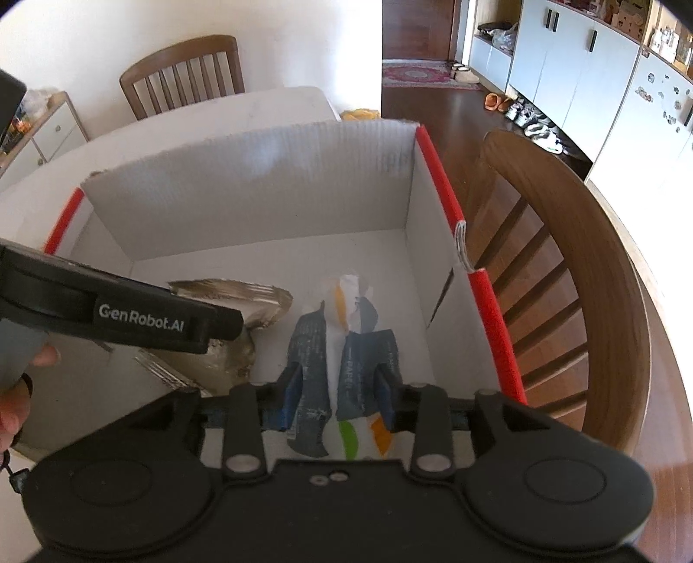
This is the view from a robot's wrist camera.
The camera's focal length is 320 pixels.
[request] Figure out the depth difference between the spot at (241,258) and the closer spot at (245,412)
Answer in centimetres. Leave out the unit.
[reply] 19.6
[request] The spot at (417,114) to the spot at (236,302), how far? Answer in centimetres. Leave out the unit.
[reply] 206.3
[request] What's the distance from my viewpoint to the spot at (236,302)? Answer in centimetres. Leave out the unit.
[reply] 21.3
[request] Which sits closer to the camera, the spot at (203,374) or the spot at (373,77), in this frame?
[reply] spot at (203,374)
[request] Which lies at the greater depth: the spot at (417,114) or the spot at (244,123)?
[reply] spot at (417,114)
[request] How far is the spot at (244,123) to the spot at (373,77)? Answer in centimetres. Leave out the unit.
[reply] 95.2
